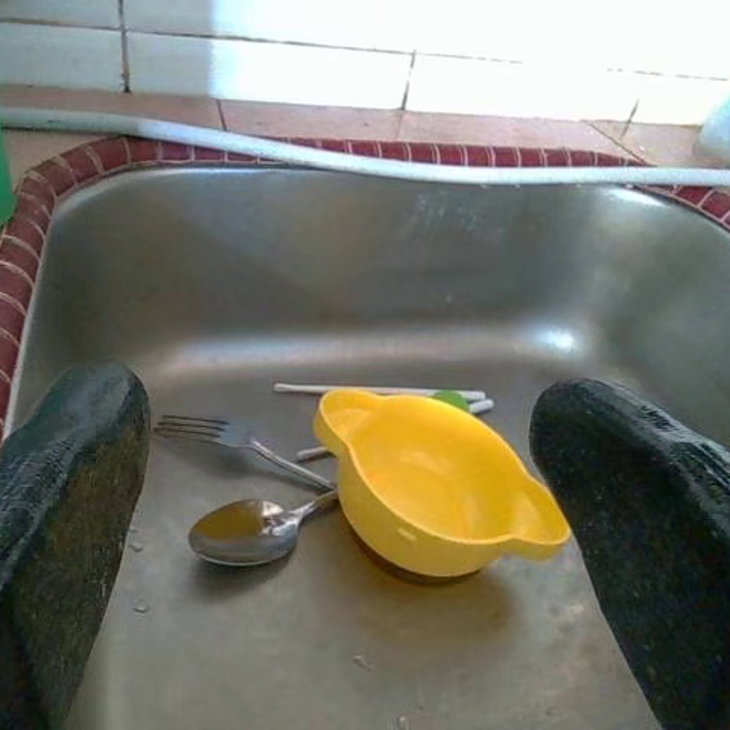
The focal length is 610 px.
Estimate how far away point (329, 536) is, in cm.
34.4
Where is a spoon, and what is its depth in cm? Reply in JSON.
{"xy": [250, 531], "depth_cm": 31.9}
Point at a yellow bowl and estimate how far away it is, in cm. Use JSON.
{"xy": [443, 501], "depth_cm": 34.4}
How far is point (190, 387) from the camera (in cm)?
39.6
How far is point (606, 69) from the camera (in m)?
0.44
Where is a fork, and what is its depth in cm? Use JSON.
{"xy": [219, 432], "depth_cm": 37.8}
